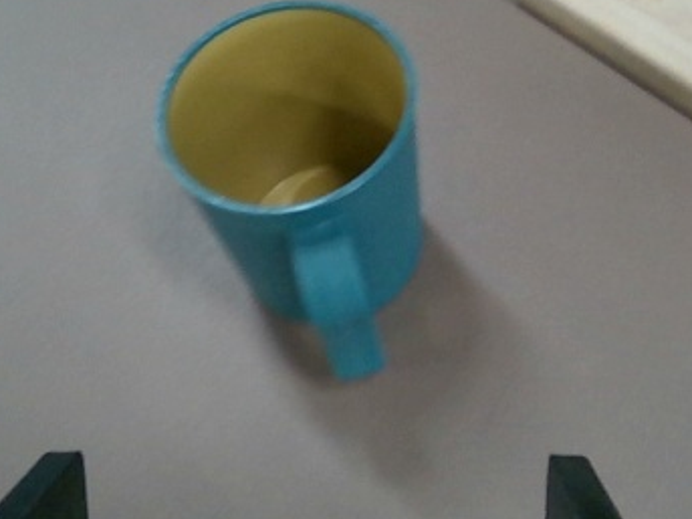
Quick check: is the handle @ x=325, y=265 less than 0.3 inches wide? (Y/N)
=> N
what's the camera-frame offset from the handle @ x=325, y=265 to the cup @ x=285, y=114 (left/right, up/down, forward/back)? Use inches. No need to be exact.
=> left: 1 inch, up: 2 inches, forward: 3 inches
